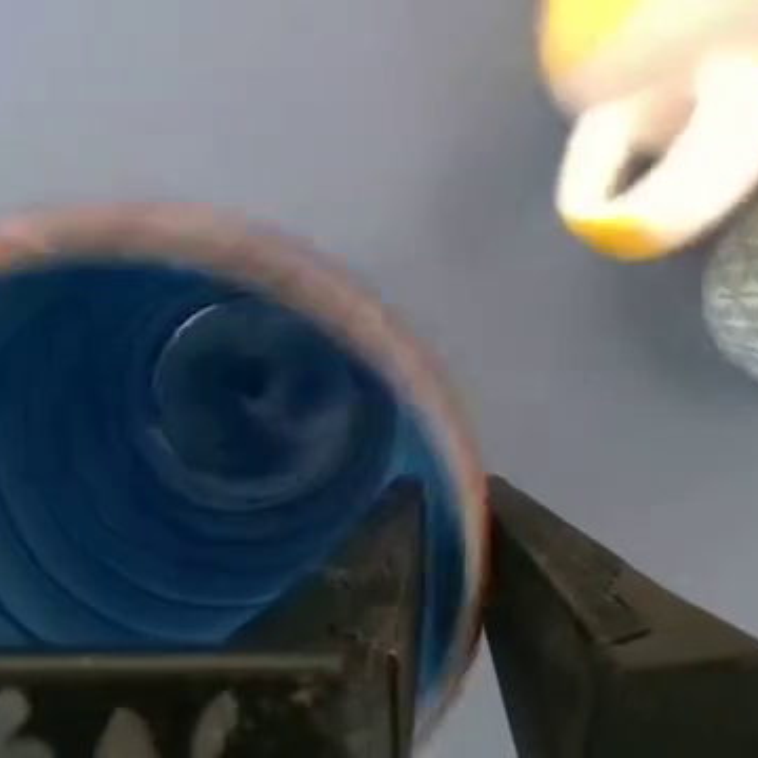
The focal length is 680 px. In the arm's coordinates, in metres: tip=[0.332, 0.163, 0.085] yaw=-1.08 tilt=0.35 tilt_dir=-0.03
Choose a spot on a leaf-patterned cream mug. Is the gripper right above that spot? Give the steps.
Leaf-patterned cream mug: pixel (714, 83)
Where the gripper would land: (370, 438)
Offset right in the image ~ 0.049 m
Offset up in the image ~ 0.071 m
Image right, in the arm's axes = (cos(yaw), sin(yaw)) = (cos(-1.08), sin(-1.08)) = (0.471, -0.882)
Image up, in the arm's axes = (-sin(yaw), cos(yaw)) = (0.882, 0.471)
Move = offset right * image right + offset up * image up = 0.049 * (0.471, -0.882) + 0.071 * (0.882, 0.471) = (0.086, -0.010) m
Target = tip + move = (0.332, 0.163) + (0.086, -0.010) = (0.418, 0.153) m
Length of the move = sqrt(0.086**2 + (-0.010)**2) = 0.087 m
Lined up (within 0.02 m)? 0.087 >= 0.02, so no
